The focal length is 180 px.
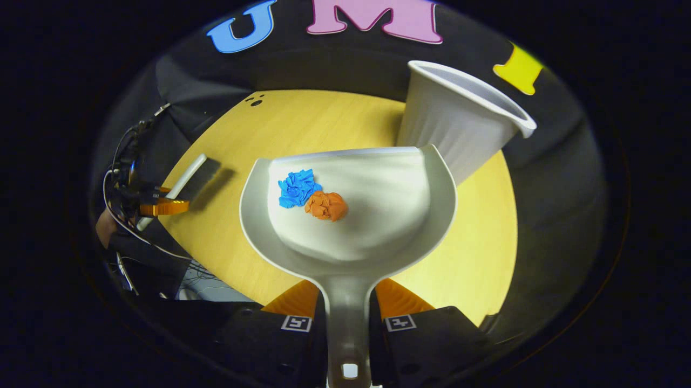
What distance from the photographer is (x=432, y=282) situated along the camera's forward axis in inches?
9.00

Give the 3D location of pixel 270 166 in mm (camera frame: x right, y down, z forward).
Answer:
(-90, -43, 188)

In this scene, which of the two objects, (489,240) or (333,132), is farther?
(333,132)

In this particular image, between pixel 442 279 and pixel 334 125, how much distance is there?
1.470 ft

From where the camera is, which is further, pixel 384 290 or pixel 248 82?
pixel 248 82

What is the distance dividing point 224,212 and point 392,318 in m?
0.374

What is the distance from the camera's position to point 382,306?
0.082 meters

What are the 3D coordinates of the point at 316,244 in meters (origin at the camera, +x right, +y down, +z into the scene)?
(-0.027, 0.047, 0.150)

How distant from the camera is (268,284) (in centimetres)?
23.2

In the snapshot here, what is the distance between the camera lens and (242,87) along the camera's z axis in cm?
53.7

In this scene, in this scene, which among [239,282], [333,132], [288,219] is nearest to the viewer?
[288,219]

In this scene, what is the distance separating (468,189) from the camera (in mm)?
303

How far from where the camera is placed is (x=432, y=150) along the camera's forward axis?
6.18 inches

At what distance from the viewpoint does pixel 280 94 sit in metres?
0.542

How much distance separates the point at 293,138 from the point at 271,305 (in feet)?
1.325

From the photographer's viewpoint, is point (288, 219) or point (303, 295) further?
point (288, 219)

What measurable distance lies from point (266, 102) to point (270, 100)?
15mm

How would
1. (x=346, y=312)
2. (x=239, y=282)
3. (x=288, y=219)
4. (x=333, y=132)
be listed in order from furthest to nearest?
(x=333, y=132) > (x=239, y=282) > (x=288, y=219) > (x=346, y=312)

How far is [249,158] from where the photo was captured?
371 millimetres

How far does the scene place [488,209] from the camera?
0.281 metres

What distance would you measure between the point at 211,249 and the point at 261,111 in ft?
1.708

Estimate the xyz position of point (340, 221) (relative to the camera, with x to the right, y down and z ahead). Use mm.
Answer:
(-5, 25, 160)

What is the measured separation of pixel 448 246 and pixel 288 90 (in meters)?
0.801
